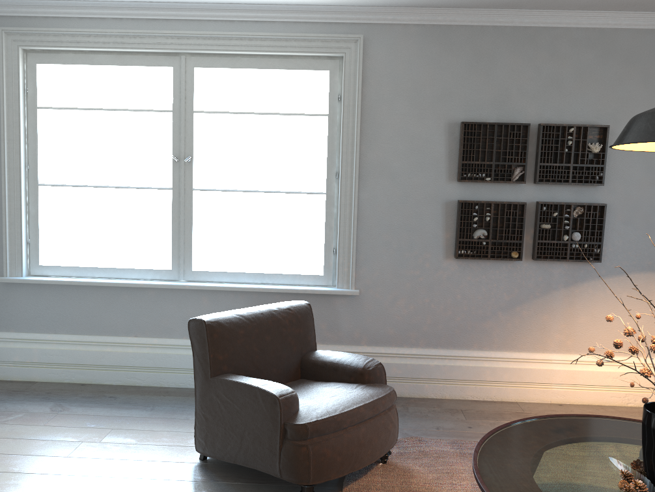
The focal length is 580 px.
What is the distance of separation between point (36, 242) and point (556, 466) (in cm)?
378

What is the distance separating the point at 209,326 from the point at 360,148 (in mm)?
1764

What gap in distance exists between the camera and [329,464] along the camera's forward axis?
104 inches

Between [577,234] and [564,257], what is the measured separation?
0.19 metres

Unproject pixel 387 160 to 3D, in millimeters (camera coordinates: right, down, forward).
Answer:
(423, -606, 4098)

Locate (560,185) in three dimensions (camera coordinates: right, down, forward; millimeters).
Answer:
(1642, -427, 4075)

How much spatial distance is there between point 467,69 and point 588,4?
84cm

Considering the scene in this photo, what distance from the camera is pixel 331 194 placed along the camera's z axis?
417 centimetres

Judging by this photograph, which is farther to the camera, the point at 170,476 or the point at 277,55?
the point at 277,55

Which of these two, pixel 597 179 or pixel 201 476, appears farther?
pixel 597 179

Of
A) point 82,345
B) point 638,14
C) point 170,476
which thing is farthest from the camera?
point 82,345

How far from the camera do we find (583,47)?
3980 mm

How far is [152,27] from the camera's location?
4.06 m

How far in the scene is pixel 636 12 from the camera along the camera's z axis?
3865 millimetres

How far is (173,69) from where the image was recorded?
412cm

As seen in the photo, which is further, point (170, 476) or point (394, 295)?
point (394, 295)

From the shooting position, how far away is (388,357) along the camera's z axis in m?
4.22

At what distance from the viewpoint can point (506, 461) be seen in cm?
219

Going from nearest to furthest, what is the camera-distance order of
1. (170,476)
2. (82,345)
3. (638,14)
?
1. (170,476)
2. (638,14)
3. (82,345)

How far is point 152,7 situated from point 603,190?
340 cm

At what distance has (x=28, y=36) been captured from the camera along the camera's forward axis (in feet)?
13.4

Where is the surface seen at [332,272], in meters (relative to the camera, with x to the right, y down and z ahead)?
(0.04, 0.20, 4.23)

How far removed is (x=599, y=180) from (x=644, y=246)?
0.57 meters
